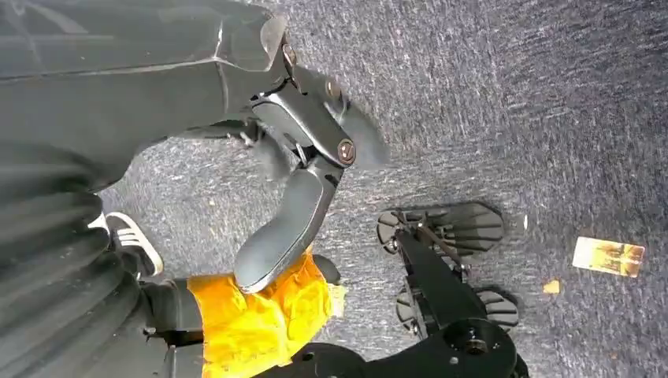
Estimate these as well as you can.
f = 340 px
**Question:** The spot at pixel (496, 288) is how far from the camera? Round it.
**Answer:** 62 centimeters

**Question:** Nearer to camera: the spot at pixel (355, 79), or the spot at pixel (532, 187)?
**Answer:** the spot at pixel (532, 187)

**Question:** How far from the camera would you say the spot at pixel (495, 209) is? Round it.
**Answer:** 59 centimeters

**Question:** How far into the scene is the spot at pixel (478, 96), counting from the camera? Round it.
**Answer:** 56 centimeters

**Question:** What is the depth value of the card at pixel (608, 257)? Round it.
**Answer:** 53 centimeters

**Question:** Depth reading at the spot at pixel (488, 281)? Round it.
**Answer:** 63 centimeters

